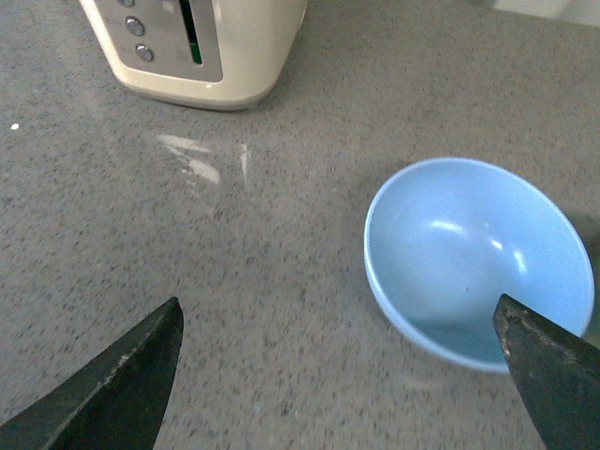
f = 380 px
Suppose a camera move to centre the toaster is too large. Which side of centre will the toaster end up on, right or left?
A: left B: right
B

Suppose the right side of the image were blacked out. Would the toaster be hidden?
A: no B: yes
A

